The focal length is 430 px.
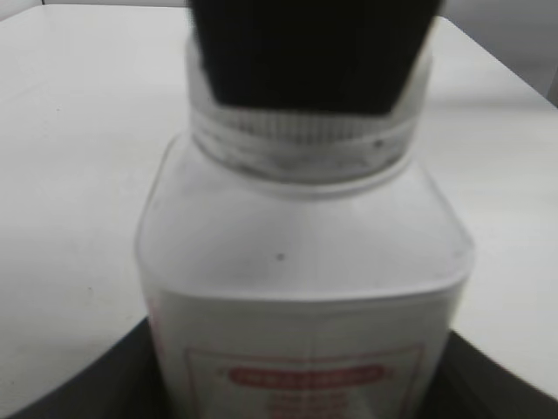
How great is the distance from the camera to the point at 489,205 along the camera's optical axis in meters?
0.244

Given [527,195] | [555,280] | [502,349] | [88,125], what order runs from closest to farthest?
[502,349]
[555,280]
[527,195]
[88,125]

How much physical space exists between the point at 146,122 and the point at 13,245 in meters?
0.144

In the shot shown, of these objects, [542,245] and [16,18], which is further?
[16,18]

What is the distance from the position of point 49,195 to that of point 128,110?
0.120 m

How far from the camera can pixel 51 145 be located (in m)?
0.292

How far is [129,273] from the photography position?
193 millimetres

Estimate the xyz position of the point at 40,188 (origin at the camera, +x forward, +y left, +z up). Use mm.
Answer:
(249, 137, 4)

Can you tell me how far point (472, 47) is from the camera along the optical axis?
48.9 centimetres

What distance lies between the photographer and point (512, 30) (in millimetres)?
628

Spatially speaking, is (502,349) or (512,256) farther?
(512,256)

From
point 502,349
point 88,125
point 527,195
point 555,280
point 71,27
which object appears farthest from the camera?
point 71,27

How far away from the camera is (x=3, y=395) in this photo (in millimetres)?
142

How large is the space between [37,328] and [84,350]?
0.91 inches

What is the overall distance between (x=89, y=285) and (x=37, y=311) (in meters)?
0.021

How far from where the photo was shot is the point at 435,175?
27.0 centimetres

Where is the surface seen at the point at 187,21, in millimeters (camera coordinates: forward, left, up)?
(562, 120, 226)

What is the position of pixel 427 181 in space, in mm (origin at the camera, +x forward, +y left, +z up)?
(262, -91, 9)

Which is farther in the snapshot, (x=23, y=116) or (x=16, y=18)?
(x=16, y=18)

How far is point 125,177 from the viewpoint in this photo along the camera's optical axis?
0.261 meters

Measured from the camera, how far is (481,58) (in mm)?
455

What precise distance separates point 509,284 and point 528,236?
0.137 feet

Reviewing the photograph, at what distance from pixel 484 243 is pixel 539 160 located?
0.355 feet
